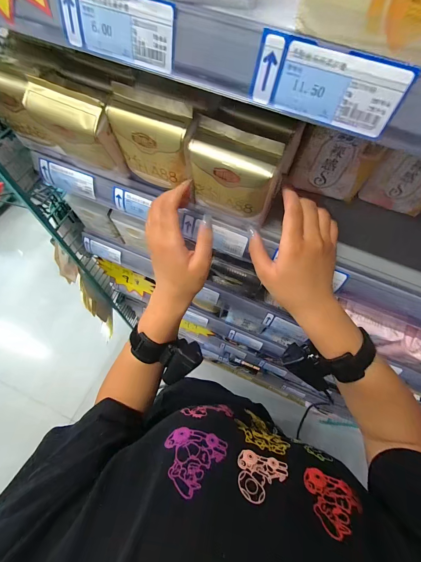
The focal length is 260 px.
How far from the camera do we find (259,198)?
0.903 ft

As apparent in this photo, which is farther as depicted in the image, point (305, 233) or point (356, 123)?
point (305, 233)

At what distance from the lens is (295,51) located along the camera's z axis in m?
0.161

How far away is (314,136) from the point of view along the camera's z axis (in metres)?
0.309

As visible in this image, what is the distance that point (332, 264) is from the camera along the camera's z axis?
0.289 metres

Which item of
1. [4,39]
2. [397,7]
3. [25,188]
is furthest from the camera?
[25,188]

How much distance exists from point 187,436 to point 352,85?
306 millimetres

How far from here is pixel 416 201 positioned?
354 millimetres

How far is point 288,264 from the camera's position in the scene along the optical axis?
0.268 m

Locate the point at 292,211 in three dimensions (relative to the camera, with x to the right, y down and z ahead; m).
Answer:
(0.084, -0.071, 0.261)

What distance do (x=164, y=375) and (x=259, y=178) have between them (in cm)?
27.6

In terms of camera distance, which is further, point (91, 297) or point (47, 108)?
point (91, 297)

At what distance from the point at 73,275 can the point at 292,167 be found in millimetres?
540

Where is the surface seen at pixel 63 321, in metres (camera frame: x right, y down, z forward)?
(-1.187, 0.328, 2.077)

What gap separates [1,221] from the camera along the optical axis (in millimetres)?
1759

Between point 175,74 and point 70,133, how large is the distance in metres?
0.148

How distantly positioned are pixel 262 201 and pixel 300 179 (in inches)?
4.71

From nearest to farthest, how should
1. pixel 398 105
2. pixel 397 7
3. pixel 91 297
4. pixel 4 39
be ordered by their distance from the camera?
pixel 397 7 → pixel 398 105 → pixel 4 39 → pixel 91 297

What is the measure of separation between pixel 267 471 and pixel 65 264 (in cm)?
55.7

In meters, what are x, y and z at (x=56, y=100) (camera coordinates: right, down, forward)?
(-0.159, -0.186, 0.265)

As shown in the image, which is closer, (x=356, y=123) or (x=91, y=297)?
(x=356, y=123)

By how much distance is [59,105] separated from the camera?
10.42 inches

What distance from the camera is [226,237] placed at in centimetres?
34.9
